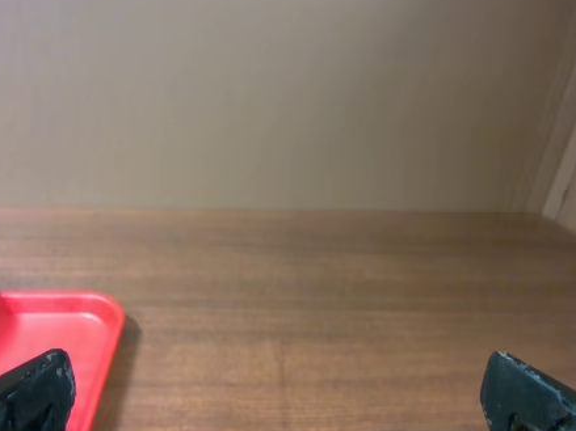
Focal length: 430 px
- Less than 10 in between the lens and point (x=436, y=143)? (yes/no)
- no
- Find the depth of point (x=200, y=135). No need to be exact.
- I'd say 23 in.
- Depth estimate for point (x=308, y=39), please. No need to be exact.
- Looks like 22 in.
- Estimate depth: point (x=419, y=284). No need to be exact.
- 19 in, roughly.
